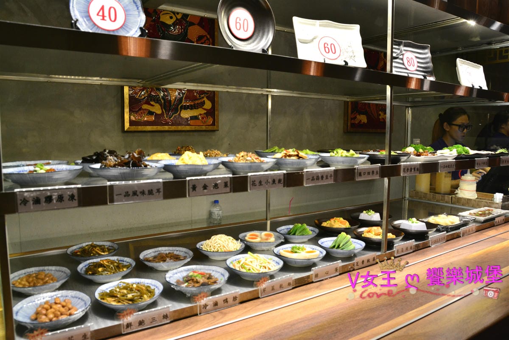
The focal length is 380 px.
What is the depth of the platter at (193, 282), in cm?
100.0
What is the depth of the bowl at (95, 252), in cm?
122.8
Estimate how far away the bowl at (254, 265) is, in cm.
110.4
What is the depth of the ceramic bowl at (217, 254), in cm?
128.0
